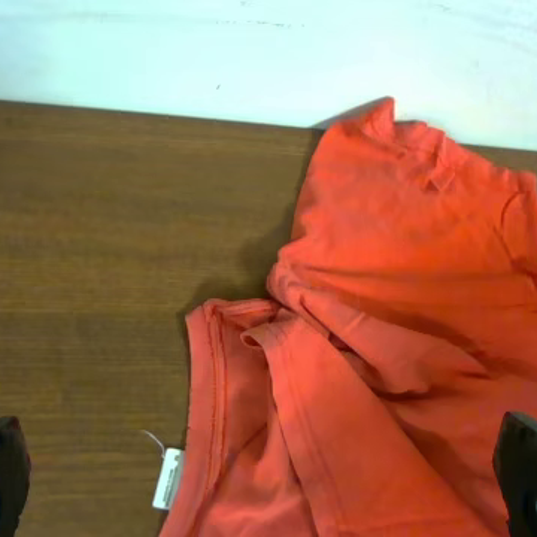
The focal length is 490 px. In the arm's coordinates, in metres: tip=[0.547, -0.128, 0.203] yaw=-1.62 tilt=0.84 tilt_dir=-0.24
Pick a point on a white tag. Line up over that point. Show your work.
White tag: pixel (166, 478)
Spot straight below the gripper: (190, 449)
Offset right in the picture ≈ -0.012 m
Offset up in the picture ≈ -0.016 m
Picture right, in the arm's axes = (cos(yaw), sin(yaw)) = (cos(-1.62), sin(-1.62)) = (-0.049, -0.999)
Picture up, in the arm's axes = (-sin(yaw), cos(yaw)) = (0.999, -0.049)
Move = offset right · picture right + offset up · picture up = -0.012 · (-0.049, -0.999) + (-0.016) · (0.999, -0.049) = (-0.015, 0.013) m
Goal = tip + move = (0.547, -0.128) + (-0.015, 0.013) = (0.532, -0.115) m
Length of the move = √((-0.015)² + 0.013²) = 0.01985 m
Already lined up (within 0.02 m)? 0.01985 < 0.02, so yes
